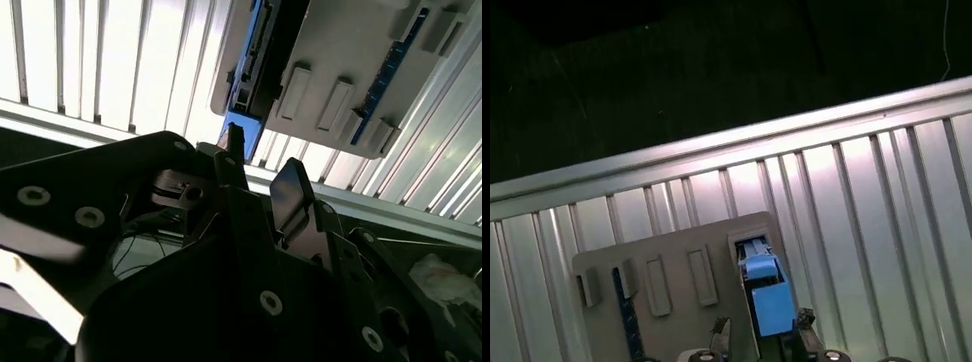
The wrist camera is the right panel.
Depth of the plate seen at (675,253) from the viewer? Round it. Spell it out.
thirty-three centimetres
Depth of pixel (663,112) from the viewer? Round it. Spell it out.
one hundred fifteen centimetres
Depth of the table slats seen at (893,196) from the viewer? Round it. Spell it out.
thirty-four centimetres
